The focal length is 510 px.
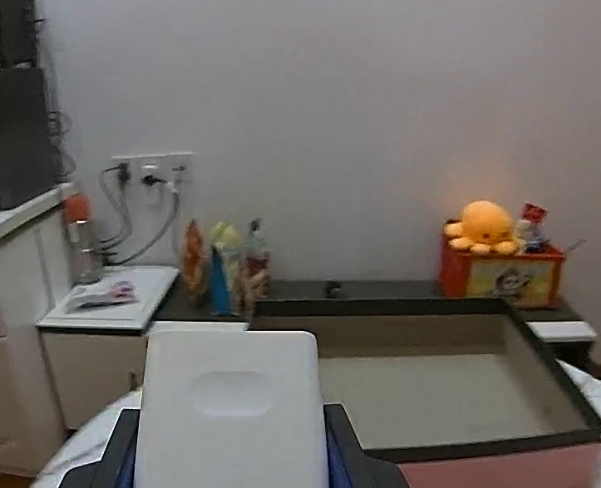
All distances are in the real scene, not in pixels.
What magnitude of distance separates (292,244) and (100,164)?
0.628 meters

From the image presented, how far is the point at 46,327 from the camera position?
119.2 centimetres

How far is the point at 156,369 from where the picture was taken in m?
0.105

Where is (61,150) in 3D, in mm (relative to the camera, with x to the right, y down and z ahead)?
(-726, -301, 1441)

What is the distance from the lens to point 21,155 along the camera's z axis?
121.0 centimetres

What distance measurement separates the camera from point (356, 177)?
4.822 feet

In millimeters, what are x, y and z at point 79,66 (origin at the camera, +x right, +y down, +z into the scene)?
(-638, -543, 1365)

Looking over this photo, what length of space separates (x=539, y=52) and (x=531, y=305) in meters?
0.738

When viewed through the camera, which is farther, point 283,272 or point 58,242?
point 283,272

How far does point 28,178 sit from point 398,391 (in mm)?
1183

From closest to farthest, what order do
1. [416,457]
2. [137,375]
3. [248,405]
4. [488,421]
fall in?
1. [248,405]
2. [416,457]
3. [488,421]
4. [137,375]

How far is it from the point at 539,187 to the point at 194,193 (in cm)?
105.2

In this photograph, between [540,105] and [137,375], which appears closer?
[137,375]

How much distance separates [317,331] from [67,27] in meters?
1.294

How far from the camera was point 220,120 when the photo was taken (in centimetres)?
142.1

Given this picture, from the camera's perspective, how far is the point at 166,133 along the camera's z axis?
1.430 metres

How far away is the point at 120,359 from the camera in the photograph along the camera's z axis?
122.0 centimetres

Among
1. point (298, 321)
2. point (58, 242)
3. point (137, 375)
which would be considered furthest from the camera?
point (58, 242)

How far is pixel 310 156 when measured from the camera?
57.14 inches

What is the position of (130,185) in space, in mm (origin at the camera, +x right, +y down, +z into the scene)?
(-501, -180, 1467)

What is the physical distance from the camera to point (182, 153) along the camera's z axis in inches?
56.97

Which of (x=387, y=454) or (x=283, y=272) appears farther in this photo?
(x=283, y=272)

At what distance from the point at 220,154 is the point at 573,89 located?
1.100 meters
